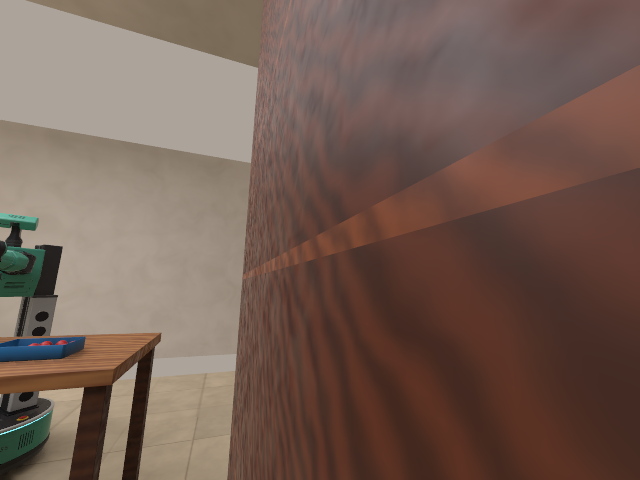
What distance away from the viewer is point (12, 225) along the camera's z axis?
1652 millimetres

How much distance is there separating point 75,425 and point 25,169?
3.658 m

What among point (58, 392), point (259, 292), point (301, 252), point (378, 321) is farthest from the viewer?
point (58, 392)

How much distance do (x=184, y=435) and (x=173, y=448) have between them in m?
0.155

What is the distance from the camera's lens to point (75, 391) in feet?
8.560

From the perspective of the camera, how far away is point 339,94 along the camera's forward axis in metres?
0.183

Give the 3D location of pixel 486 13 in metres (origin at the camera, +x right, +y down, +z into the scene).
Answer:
(0.048, -0.065, 0.076)

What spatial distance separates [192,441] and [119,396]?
1.247 meters

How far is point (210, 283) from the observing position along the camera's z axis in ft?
13.814

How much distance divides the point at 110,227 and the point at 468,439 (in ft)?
16.174

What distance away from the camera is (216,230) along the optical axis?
436.8cm

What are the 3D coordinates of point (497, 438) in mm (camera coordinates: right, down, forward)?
(43, 48, 63)

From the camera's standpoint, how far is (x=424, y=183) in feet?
0.310

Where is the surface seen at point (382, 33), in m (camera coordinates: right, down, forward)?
(0.031, -0.104, 0.132)

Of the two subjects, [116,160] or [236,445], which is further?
[116,160]

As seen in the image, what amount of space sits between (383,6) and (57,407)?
3.507m

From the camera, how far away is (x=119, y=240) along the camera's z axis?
153.06 inches

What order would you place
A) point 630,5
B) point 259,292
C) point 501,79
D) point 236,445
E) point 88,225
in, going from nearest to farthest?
point 630,5
point 501,79
point 259,292
point 236,445
point 88,225

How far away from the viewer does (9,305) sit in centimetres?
337.5

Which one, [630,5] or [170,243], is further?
[170,243]

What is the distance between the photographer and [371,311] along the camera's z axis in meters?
0.121

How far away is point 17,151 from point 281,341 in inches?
216.76
